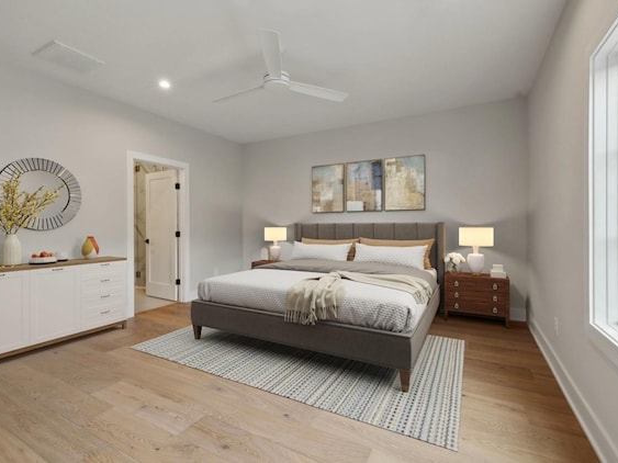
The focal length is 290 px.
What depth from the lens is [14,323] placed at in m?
2.56

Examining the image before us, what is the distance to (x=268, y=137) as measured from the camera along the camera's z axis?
17.1 ft

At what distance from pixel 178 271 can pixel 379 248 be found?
3.07m

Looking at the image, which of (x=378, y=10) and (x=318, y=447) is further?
(x=378, y=10)

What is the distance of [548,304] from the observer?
100.0 inches

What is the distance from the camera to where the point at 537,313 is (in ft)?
9.79

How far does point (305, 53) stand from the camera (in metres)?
2.62

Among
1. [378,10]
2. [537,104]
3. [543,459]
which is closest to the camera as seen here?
[543,459]

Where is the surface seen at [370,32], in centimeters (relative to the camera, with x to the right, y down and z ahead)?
(49, -159, 235)

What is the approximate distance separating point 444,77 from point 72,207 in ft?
13.9

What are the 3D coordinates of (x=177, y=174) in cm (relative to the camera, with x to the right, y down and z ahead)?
(-203, -87, 454)

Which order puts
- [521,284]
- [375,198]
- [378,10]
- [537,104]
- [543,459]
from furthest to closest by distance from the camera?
[375,198], [521,284], [537,104], [378,10], [543,459]

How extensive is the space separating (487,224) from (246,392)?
11.2 feet

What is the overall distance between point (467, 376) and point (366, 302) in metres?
0.97

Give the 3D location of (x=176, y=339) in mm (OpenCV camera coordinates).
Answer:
(-1366, 1112, 3025)

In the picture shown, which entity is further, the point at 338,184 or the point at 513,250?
the point at 338,184

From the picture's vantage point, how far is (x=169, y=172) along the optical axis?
4.65 meters

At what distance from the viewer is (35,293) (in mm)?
2683

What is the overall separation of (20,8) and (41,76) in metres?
1.13

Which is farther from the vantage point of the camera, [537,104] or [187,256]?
[187,256]

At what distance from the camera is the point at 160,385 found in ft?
7.05

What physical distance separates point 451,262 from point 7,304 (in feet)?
14.8

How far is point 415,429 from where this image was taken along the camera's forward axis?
1668 millimetres
